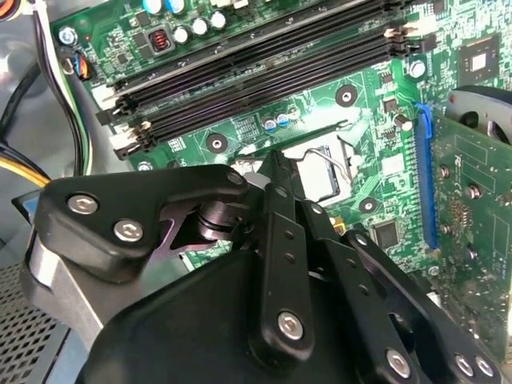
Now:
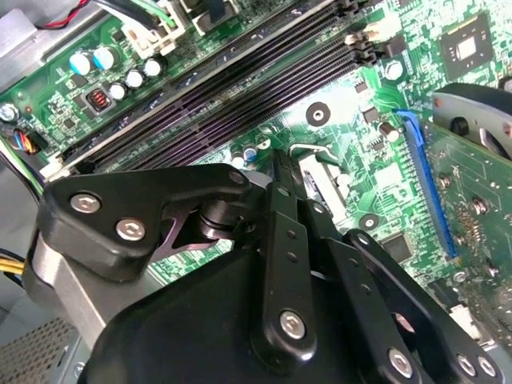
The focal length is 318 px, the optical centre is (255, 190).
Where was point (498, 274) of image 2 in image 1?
[477, 257]
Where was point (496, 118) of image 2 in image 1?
[506, 111]
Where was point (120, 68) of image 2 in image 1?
[183, 16]
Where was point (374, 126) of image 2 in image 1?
[391, 116]
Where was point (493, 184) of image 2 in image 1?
[492, 168]
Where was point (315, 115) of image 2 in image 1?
[344, 96]
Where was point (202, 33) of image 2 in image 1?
[266, 0]
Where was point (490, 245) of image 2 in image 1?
[475, 229]
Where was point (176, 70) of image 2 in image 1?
[233, 29]
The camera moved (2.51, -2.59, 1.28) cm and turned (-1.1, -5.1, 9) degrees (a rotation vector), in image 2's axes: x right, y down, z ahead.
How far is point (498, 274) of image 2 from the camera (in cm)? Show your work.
In image 1: (477, 257)
Lens distortion: small
Without the rotation = (477, 257) rotated by (1.1, 5.1, -9) degrees = (529, 215)
Parallax in y = 215 - 274 = -59 px
Pixels from centre = 215 - 190 = 25 px
Depth = (focal length * move down - pixels from centre * move ahead) / parallax = (318 * (-2.59) - 25 * 1.28) / (-59) = (-823.62 - 32) / (-59) = -855.62 / (-59) = 14.5 cm
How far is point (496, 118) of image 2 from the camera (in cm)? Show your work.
In image 1: (506, 111)
Lens distortion: small
Without the rotation = (506, 111) rotated by (1.1, 5.1, -9) degrees = (539, 54)
Parallax in y = 54 - 118 = -64 px
Pixels from centre = 54 - 190 = -136 px
Depth = (focal length * move down - pixels from centre * move ahead) / parallax = (318 * (-2.59) - (-136) * 1.28) / (-64) = (-823.62 - (-174.08)) / (-64) = -649.54 / (-64) = 10.1 cm
